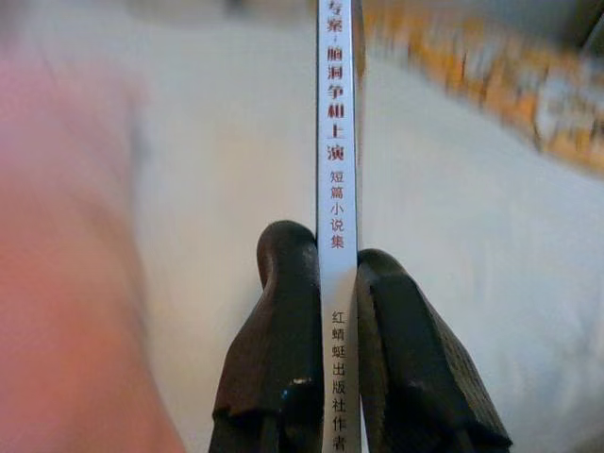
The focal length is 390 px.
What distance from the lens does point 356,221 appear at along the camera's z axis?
0.305ft

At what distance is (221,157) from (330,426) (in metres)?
0.40

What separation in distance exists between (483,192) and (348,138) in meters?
0.43

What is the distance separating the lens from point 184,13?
34.45 inches

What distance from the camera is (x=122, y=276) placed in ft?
0.98

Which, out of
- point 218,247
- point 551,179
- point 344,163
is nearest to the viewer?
point 344,163

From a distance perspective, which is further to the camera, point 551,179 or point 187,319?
point 551,179

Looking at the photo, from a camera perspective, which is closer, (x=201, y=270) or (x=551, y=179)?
(x=201, y=270)

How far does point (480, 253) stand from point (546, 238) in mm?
98

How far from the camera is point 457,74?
803 millimetres

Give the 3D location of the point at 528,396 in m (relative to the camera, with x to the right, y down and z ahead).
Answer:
(0.170, 0.129, 0.297)

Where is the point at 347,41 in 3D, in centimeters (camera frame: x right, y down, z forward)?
(1.1, -4.7, 9.8)

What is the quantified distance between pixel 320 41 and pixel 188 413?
222mm

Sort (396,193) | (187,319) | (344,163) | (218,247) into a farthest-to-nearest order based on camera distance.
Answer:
(396,193) > (218,247) > (187,319) > (344,163)

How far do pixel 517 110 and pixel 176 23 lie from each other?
2.327ft

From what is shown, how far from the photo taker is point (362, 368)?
0.262 ft

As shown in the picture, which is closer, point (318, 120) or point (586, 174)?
point (318, 120)

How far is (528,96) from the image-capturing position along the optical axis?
73.5 centimetres

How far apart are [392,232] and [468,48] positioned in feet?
2.62

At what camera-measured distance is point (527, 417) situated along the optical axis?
29.1 centimetres

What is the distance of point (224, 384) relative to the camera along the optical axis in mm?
65

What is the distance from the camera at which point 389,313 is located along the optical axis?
0.07 meters

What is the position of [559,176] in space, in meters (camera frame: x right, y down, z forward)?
(0.356, -0.074, 0.541)
